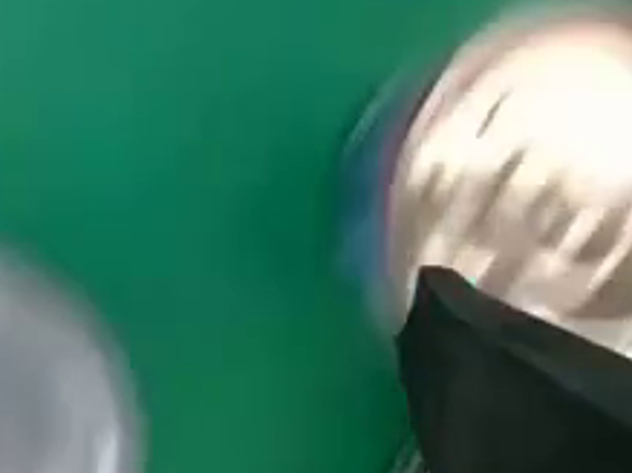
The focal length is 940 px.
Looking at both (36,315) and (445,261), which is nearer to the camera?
(36,315)

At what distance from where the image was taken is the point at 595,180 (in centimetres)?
22.3

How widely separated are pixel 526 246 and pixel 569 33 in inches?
1.85

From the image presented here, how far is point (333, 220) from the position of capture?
0.793 ft

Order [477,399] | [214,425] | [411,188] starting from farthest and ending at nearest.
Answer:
[214,425] → [411,188] → [477,399]

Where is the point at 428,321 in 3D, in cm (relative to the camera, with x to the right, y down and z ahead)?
(1.1, 0.9, 10.3)

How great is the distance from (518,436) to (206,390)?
14.8 cm

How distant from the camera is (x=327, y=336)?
24.2 cm

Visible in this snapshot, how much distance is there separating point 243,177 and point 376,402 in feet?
0.216

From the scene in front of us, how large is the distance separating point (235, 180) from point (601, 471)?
162 mm

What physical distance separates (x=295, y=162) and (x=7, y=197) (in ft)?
0.238

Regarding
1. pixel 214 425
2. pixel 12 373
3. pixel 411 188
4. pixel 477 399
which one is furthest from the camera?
pixel 214 425

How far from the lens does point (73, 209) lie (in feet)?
0.702

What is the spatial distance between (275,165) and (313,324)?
1.59 inches

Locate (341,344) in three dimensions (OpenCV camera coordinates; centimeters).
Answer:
(0.5, 2.7, 24.3)

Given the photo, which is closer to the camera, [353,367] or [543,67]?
[543,67]

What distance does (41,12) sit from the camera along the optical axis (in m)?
0.210

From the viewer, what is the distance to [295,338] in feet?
0.781

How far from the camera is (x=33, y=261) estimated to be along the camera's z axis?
210mm

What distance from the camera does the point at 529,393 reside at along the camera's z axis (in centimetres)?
8.6

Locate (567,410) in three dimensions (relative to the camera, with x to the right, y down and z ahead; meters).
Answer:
(0.019, 0.013, 0.081)

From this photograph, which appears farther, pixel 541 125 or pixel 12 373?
pixel 541 125

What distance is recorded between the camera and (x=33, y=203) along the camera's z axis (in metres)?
0.210
